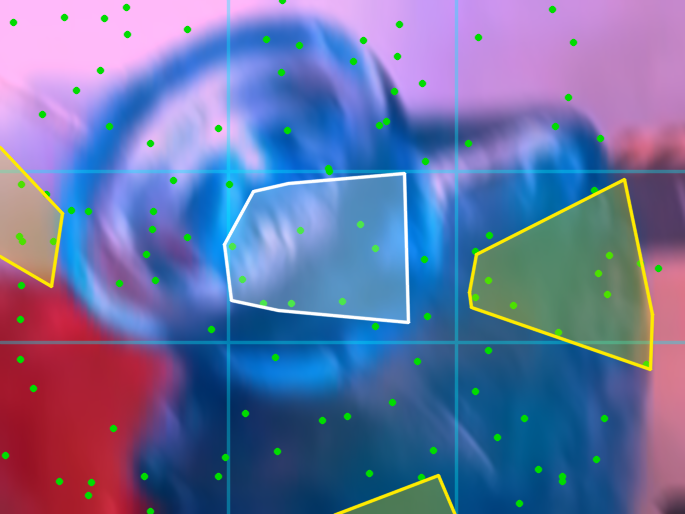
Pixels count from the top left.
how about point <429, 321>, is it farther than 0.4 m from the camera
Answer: No.
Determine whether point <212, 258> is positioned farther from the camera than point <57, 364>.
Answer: No.
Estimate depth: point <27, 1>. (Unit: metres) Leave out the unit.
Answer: 2.284
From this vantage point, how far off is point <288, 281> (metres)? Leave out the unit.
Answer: 0.128
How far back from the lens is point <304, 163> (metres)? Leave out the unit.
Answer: 0.136
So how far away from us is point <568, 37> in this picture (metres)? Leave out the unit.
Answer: 1.637
